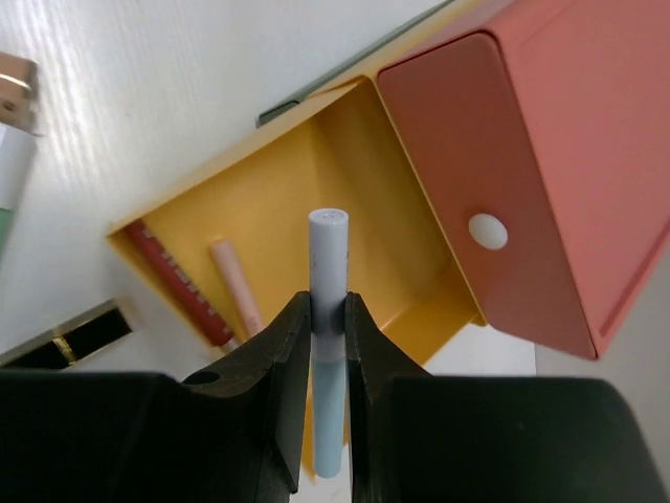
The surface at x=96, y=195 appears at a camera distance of 27 cm.
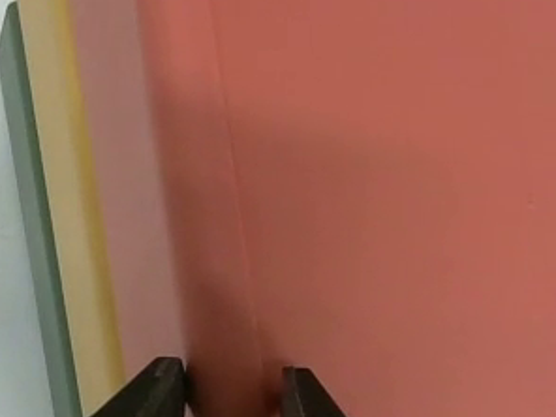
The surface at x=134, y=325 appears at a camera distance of 17 cm.
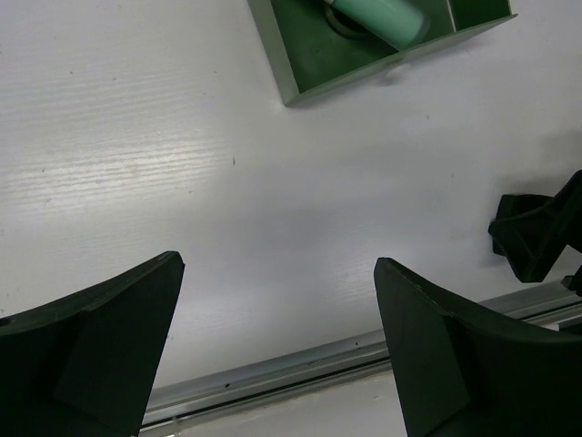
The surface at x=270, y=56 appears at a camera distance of 29 cm.
